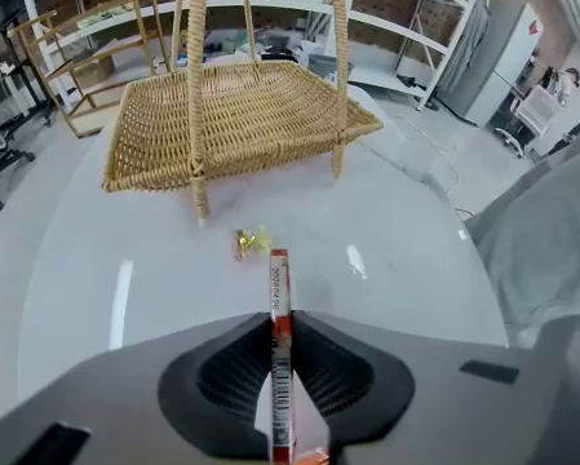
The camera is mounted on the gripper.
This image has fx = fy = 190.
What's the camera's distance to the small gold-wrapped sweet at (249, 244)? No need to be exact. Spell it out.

Six inches

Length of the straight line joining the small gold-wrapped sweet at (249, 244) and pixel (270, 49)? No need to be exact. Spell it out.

Sixty-one inches

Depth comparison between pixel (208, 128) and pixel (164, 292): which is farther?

Pixel (208, 128)

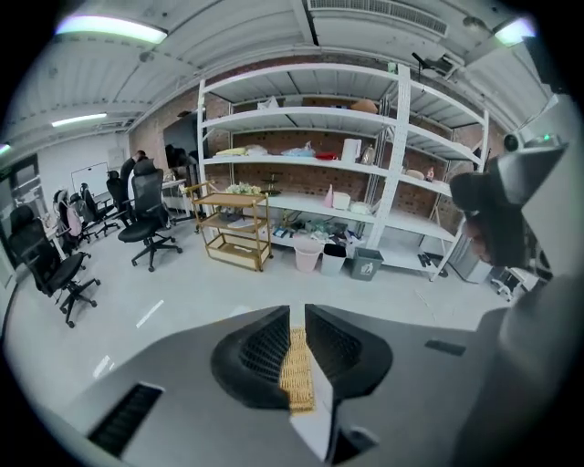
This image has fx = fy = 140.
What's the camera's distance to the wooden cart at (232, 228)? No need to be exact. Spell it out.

Forty-three inches

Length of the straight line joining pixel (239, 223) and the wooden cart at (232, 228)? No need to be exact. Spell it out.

Three inches

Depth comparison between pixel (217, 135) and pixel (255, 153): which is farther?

Pixel (217, 135)

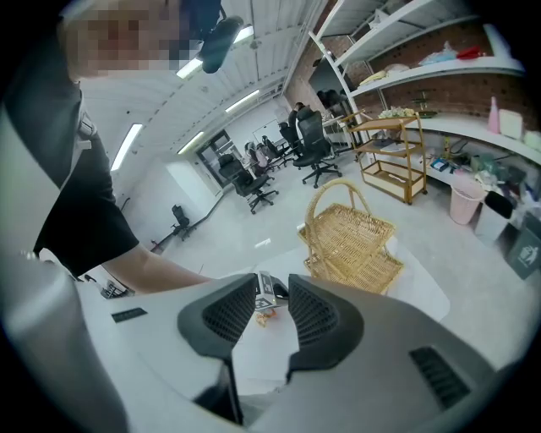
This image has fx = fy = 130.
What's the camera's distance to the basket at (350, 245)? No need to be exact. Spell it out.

Ten inches

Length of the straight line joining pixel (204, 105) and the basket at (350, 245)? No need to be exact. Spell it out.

One hundred sixty-nine inches

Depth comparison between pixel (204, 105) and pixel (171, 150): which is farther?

Pixel (171, 150)

